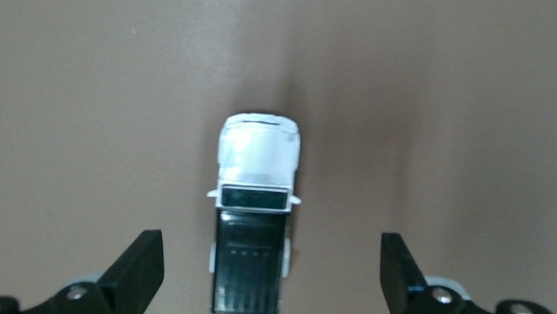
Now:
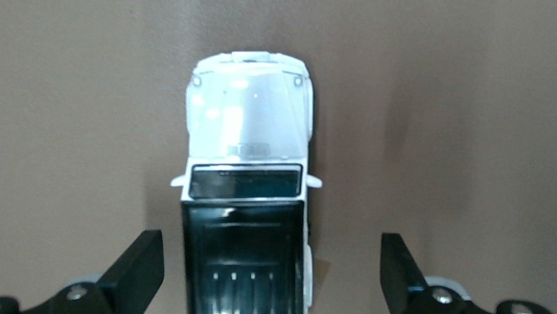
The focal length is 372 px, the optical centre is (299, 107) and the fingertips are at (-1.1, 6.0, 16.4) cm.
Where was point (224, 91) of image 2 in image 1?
[244, 141]
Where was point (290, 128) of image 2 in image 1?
[282, 165]
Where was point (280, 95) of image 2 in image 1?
[278, 145]
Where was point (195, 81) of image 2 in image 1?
[225, 132]
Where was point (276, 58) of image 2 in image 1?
[278, 120]
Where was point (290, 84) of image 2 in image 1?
[285, 139]
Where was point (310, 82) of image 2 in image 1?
[298, 136]
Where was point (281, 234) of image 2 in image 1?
[274, 230]
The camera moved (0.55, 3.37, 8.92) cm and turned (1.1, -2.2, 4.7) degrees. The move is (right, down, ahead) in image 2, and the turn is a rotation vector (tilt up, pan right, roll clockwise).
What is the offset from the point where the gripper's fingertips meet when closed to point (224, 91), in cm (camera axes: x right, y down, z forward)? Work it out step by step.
In image 1: (244, 141)
Lens distortion: small
Corrected for the turn = (244, 141) rotated by (-1.1, 2.2, -4.7) degrees = (262, 152)
Shift in y = 152 − 91 = 61 px
Pixels from centre = 152 − 107 = 45 px
Depth = (focal length × move down − pixels from centre × move ahead) / shift = (372 × 3.37 − 45 × 8.92) / 61 = (1253.64 − 401.4) / 61 = 852.24 / 61 = 14.0 cm
Right of the camera = (x − centre x) × depth / focal length = (224 − 299) × 14.0 / 372 = -2.8 cm
Down from the camera = (y − centre y) × depth / focal length = (91 − 107) × 14.0 / 372 = -0.6 cm
From the fingertips = (right, down, depth) − fingertips = (-2.8, -0.6, 14.0) − (-1.1, 6.0, 16.4) = (-1.7, -6.6, -2.4) cm
Between the fingers? no
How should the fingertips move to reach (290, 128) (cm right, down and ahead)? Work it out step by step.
In image 1: (282, 165)
Lens distortion: small
Corrected for the turn = (282, 165) rotated by (-1.1, 2.2, -4.7) degrees = (301, 173)
Shift in y = 173 − 128 = 45 px
Pixels from centre = 173 − 107 = 66 px
Depth = (focal length × move down − pixels from centre × move ahead) / shift = (372 × 3.37 − 66 × 8.92) / 45 = (1253.64 − 588.72) / 45 = 664.92 / 45 = 14.8 cm
Right of the camera = (x − centre x) × depth / focal length = (290 − 299) × 14.8 / 372 = -0.4 cm
Down from the camera = (y − centre y) × depth / focal length = (128 − 107) × 14.8 / 372 = 0.8 cm
From the fingertips = (right, down, depth) − fingertips = (-0.4, 0.8, 14.8) − (-1.1, 6.0, 16.4) = (0.7, -5.2, -1.6) cm
Between the fingers? no
